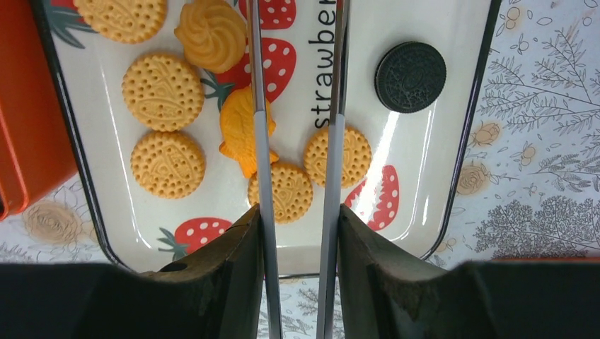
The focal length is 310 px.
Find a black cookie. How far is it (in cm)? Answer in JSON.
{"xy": [411, 67], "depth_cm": 19.5}
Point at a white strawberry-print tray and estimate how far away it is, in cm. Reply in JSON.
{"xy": [153, 229], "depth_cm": 23.7}
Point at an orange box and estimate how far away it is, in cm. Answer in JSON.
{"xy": [38, 165], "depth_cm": 17.2}
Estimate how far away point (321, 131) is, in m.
0.21
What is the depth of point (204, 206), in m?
0.23
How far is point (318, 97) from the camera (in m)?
0.21
